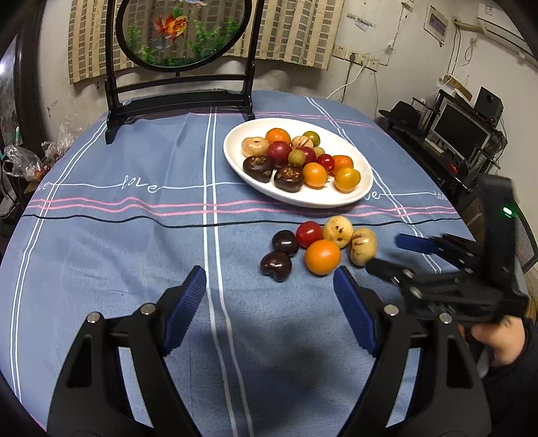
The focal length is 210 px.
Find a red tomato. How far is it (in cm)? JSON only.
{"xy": [308, 234], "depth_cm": 22.6}
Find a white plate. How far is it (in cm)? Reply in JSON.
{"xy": [365, 192], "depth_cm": 27.5}
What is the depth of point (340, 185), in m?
0.296
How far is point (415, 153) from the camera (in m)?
0.902
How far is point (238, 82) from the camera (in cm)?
94.9
